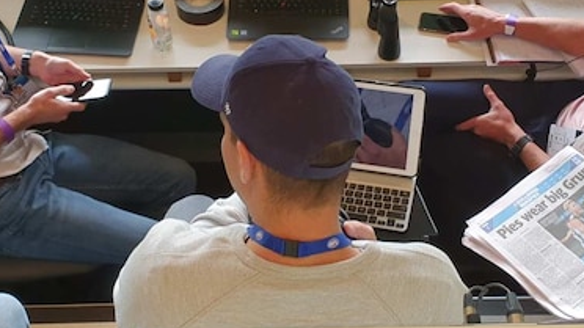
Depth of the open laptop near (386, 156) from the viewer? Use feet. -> Approx. 5.9 feet
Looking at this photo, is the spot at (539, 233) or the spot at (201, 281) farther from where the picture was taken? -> The spot at (539, 233)
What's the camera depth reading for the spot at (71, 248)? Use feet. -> Approx. 6.3 feet
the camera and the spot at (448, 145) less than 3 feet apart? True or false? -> False
